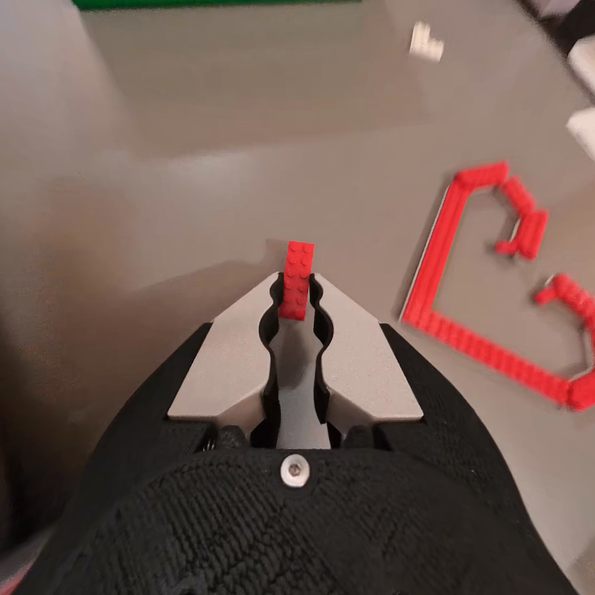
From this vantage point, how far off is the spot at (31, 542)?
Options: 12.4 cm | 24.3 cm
12.4 cm
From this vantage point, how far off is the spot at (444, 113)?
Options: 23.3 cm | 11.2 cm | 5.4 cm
23.3 cm
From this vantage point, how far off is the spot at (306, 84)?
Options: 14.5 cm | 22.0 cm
22.0 cm
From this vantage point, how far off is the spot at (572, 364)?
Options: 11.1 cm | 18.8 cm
18.8 cm
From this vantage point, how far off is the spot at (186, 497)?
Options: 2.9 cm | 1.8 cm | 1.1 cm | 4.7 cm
4.7 cm
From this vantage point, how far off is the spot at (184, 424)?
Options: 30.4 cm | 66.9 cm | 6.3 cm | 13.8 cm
6.3 cm
